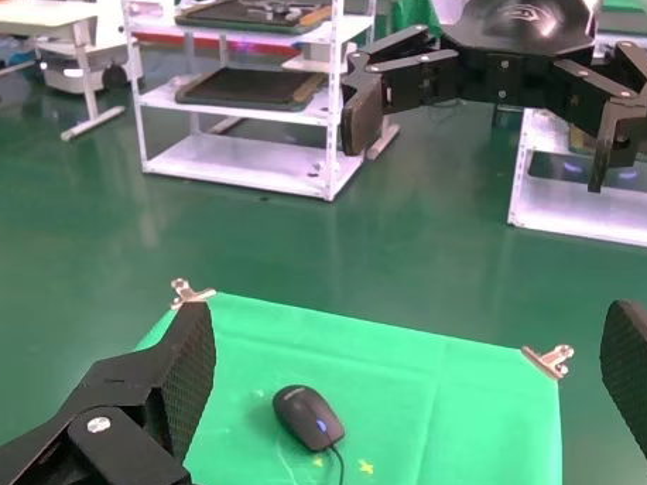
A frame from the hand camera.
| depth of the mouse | 753 millimetres |
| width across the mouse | 56 millimetres |
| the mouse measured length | 94 millimetres |
